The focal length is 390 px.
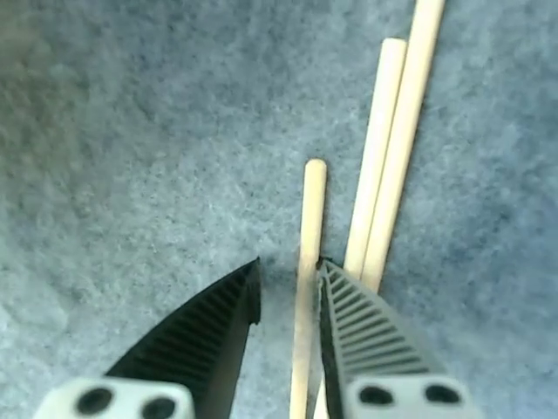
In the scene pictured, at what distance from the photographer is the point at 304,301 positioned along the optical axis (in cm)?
12.5

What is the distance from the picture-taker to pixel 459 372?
134 mm

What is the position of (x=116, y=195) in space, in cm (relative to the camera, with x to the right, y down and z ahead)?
(-4.7, -0.4, 11.3)

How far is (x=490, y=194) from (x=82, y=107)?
11.2 cm

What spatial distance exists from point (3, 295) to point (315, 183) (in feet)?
0.360

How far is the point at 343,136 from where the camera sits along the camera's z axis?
0.103 meters

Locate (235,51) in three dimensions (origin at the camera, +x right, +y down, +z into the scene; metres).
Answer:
(-0.011, -0.038, 0.096)

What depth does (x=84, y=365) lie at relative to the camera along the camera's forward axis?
14.1 centimetres

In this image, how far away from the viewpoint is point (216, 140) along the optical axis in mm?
105

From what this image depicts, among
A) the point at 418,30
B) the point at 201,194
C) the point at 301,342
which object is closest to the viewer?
the point at 418,30

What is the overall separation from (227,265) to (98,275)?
0.042 metres

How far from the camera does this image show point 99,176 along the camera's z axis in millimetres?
111

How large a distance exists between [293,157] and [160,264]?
5.3 centimetres

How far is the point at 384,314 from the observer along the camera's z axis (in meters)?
0.097

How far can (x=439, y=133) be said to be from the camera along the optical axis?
0.102 metres

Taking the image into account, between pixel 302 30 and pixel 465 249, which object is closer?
pixel 302 30

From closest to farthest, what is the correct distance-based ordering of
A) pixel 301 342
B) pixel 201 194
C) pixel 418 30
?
pixel 418 30
pixel 201 194
pixel 301 342

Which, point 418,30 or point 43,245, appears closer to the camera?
point 418,30

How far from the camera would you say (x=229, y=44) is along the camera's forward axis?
0.096m

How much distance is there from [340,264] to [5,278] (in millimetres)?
107

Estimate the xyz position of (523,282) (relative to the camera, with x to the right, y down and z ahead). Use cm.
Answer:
(7.3, 2.2, 11.9)

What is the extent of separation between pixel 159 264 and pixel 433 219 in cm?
8.3
